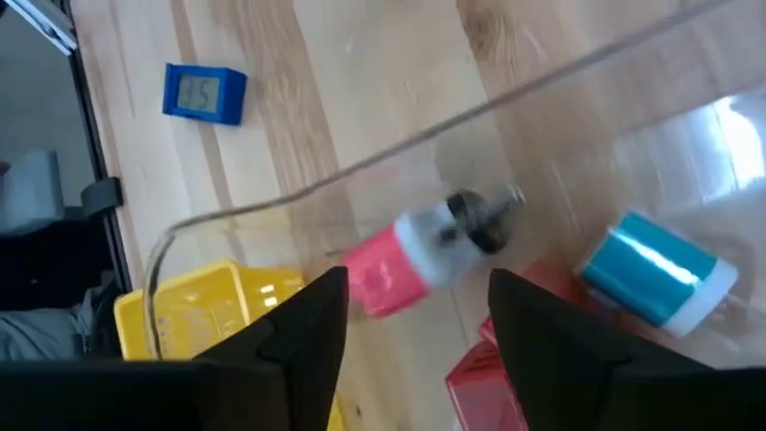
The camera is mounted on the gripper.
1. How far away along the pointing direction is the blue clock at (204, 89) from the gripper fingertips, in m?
In the gripper's forward direction, the gap from the tips to the blue clock at (204, 89) measures 0.172 meters.
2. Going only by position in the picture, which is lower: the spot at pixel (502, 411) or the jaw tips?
The spot at pixel (502, 411) is lower in the picture.
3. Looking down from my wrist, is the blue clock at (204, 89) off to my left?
yep
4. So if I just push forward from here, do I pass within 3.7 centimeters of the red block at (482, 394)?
nope
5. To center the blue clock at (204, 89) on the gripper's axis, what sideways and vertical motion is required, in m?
The in-plane displacement from the gripper axis to the blue clock at (204, 89) amounts to 0.129 meters to the left and 0.046 meters up.
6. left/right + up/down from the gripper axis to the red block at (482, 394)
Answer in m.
Aligning the claw with the red block at (482, 394) in the tool frame takes 0.024 meters to the right and 0.050 meters down.
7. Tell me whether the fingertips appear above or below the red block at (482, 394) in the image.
The fingertips appear above the red block at (482, 394) in the image.
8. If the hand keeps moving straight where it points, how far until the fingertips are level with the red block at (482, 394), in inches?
Measured along the approach axis, the fingertips are short of the red block at (482, 394) by 0.4 inches.
